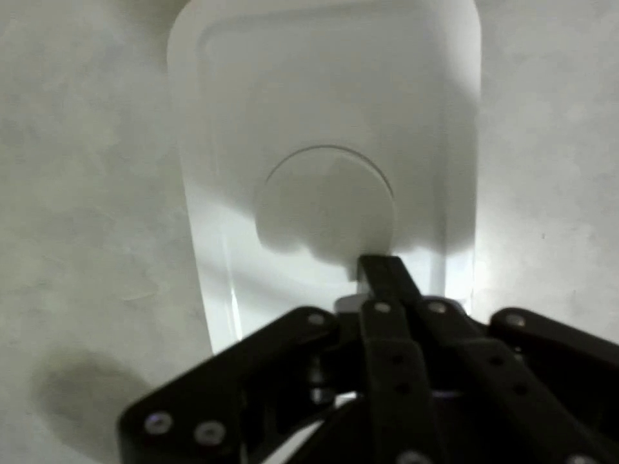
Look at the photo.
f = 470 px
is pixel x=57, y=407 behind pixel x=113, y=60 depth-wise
yes

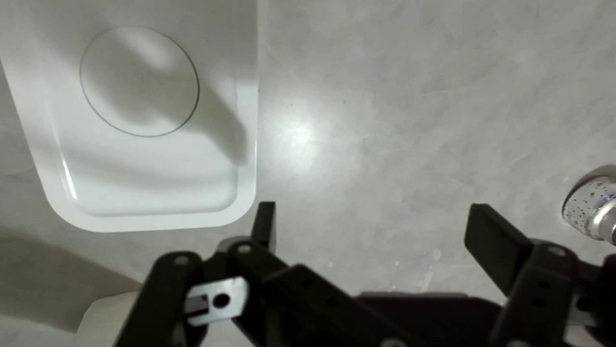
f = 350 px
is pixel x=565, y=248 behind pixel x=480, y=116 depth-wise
no

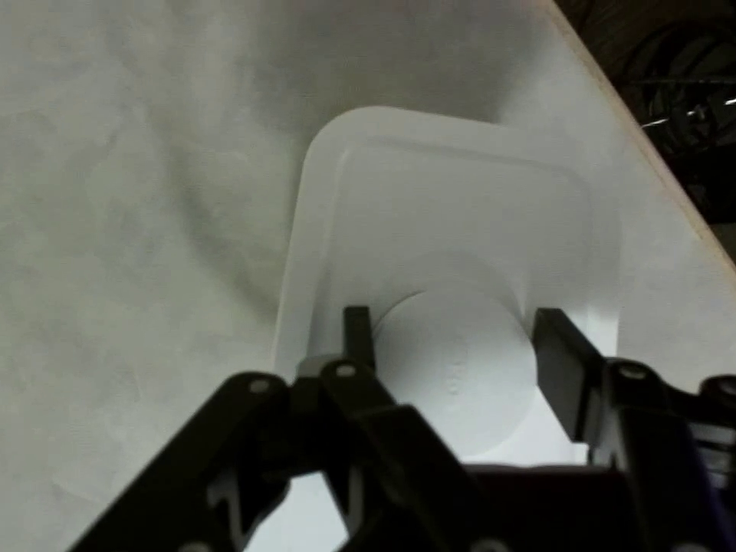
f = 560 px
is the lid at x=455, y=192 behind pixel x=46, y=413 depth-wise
no

